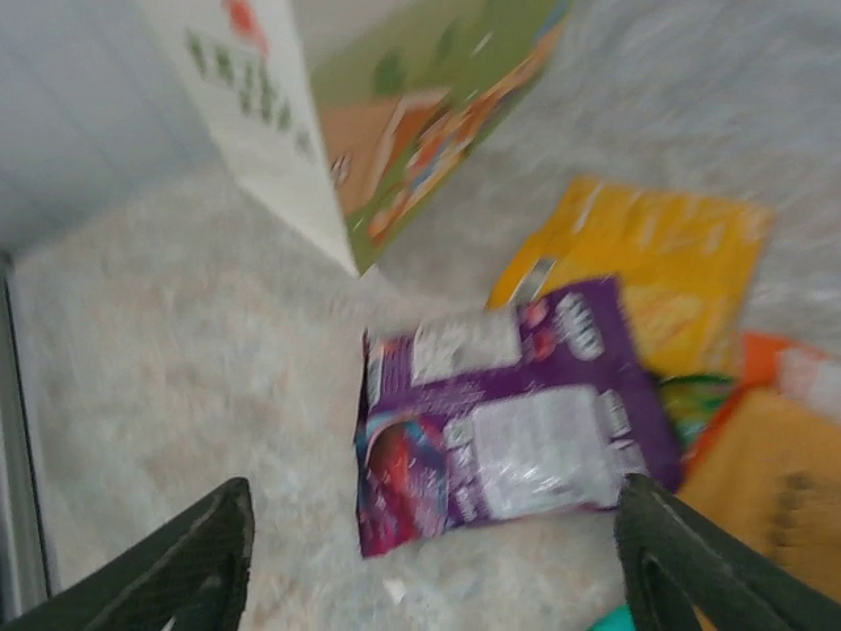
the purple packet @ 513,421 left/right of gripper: right
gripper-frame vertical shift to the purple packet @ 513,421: down 8.3 cm
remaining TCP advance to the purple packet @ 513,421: 13.3 cm
